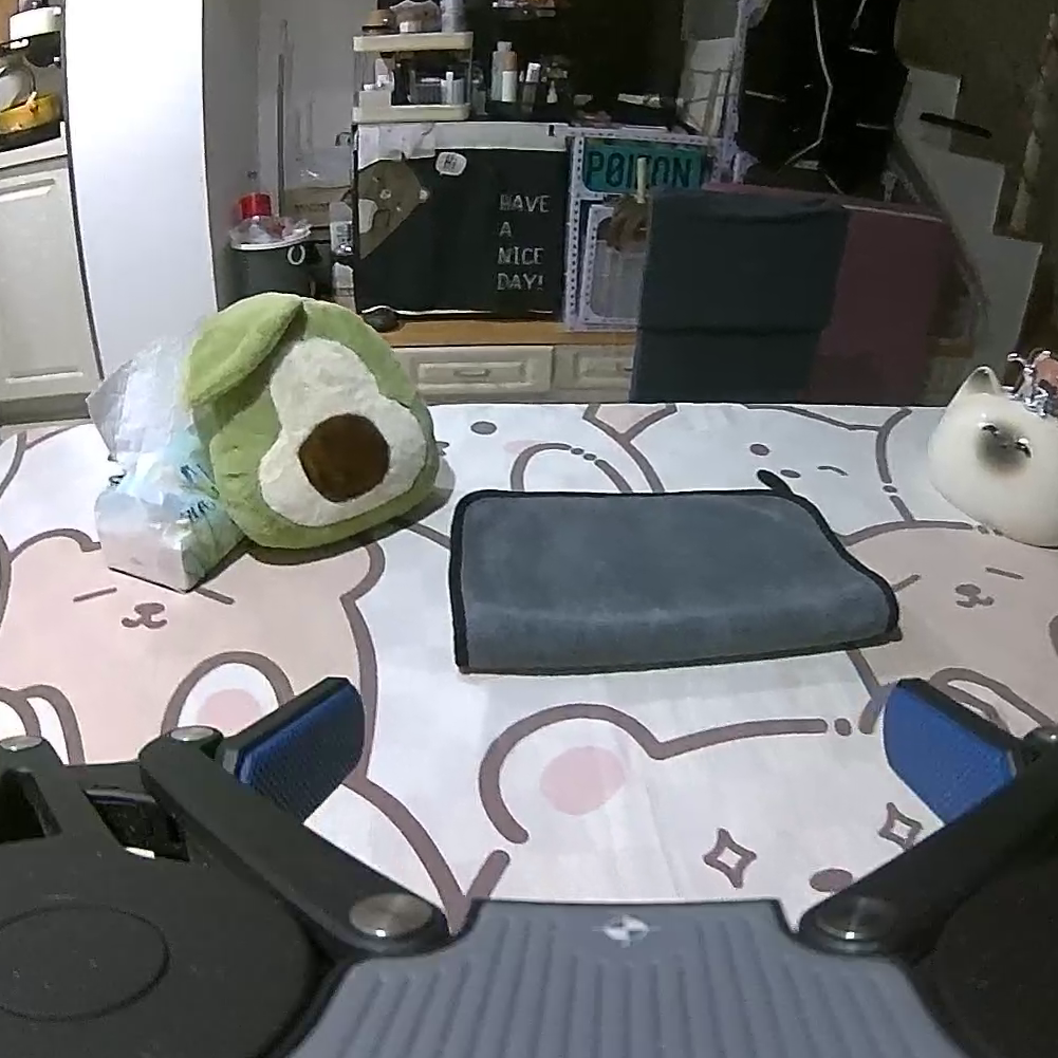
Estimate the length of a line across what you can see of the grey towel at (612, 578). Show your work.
Physical size ≈ 29.9 cm
Edge pixels: (449, 588), (862, 563)
Apparent size = √((862 − 449)² + (588 − 563)²) = 414 px
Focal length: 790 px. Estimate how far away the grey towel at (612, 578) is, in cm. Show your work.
Depth = focal length × physical size / apparent size = 790 × 29.9 / 414 = 57.1 cm
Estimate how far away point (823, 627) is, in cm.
51.0
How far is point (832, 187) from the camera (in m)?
2.074
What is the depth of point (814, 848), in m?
0.385
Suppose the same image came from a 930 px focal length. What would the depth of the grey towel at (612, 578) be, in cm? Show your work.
Depth = focal length × physical size / apparent size = 930 × 29.9 / 414 = 67.2 cm
